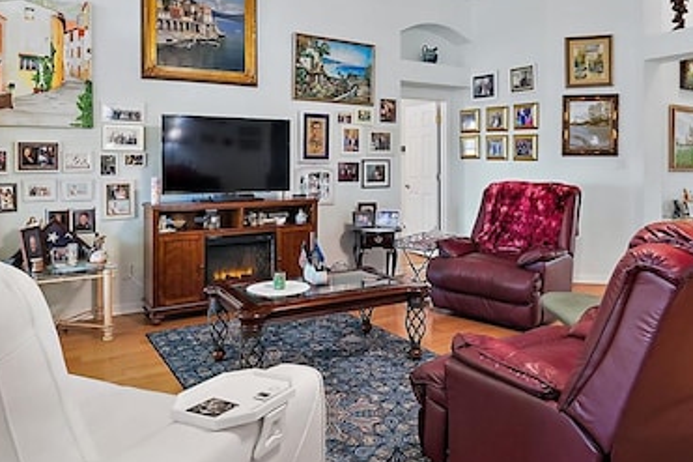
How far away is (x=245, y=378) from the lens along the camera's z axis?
140 cm

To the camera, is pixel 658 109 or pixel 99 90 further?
pixel 658 109

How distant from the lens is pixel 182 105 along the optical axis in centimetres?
461

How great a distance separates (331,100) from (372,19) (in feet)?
3.33

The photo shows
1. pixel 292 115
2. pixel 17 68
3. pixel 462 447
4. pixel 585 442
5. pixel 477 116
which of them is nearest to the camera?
pixel 585 442

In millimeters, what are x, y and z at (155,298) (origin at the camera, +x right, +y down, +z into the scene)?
(-1422, 480, 4222)

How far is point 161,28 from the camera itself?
175 inches

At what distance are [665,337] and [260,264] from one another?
3.64m

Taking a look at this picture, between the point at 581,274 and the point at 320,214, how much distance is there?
2676 mm

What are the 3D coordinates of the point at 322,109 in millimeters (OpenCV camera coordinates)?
(-239, -1221, 5329)

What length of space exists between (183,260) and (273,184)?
105cm

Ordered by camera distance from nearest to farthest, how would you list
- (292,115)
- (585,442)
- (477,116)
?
(585,442) → (292,115) → (477,116)

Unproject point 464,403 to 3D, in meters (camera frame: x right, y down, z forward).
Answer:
(0.41, 0.58, 1.97)

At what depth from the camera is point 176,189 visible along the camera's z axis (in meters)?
4.40

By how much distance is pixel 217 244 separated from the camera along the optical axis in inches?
176

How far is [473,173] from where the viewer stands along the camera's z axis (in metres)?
6.44

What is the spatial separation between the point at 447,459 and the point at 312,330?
1903 millimetres

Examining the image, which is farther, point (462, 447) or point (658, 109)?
point (658, 109)

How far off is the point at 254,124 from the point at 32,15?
1833 mm

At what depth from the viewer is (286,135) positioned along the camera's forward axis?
4.90 meters

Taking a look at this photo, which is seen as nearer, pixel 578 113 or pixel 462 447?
pixel 462 447

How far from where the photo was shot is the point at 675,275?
131 centimetres

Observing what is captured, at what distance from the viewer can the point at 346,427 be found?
2580mm
